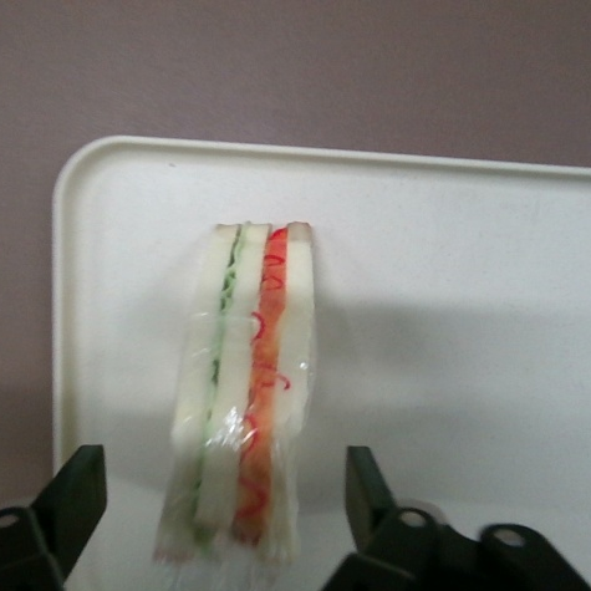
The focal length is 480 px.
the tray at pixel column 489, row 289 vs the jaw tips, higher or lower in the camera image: Higher
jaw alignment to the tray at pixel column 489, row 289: Right by 12.5 centimeters and up by 4.7 centimeters
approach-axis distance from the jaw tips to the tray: 8.5 centimeters
